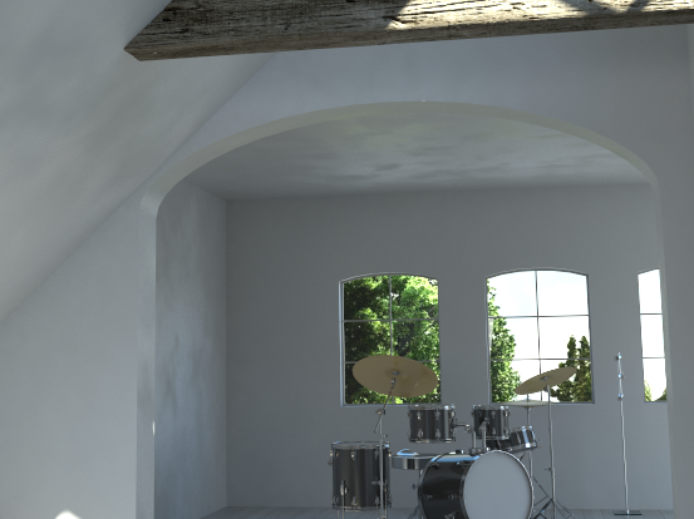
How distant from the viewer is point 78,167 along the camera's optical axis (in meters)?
4.98

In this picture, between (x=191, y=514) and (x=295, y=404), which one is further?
(x=295, y=404)

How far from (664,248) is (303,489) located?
6.13 meters

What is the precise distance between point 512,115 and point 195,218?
496 cm

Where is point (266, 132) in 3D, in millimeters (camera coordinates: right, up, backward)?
(-420, 666, -5783)

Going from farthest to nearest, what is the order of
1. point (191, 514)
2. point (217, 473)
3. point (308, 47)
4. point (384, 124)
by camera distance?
point (217, 473)
point (191, 514)
point (384, 124)
point (308, 47)

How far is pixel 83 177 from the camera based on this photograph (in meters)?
5.10

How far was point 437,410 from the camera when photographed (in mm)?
8135

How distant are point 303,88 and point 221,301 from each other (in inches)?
212

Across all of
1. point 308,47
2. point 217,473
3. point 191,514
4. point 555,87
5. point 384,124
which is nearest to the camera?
point 308,47

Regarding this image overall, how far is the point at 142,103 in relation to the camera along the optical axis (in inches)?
195

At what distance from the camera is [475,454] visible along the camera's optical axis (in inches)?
321

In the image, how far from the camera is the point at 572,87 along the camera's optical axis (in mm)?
5358

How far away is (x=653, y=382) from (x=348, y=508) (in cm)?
353

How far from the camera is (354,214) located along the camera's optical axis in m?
10.8

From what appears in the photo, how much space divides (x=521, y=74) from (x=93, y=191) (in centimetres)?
215

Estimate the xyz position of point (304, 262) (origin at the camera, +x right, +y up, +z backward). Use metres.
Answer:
(-0.41, -0.03, -10.80)

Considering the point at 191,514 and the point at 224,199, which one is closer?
the point at 191,514

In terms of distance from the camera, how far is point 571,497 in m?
10.2

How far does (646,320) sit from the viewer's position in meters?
10.3

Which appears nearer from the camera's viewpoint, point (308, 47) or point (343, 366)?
point (308, 47)

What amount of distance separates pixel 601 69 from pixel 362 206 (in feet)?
18.2

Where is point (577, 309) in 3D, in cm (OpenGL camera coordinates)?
(215, -46, -1042)
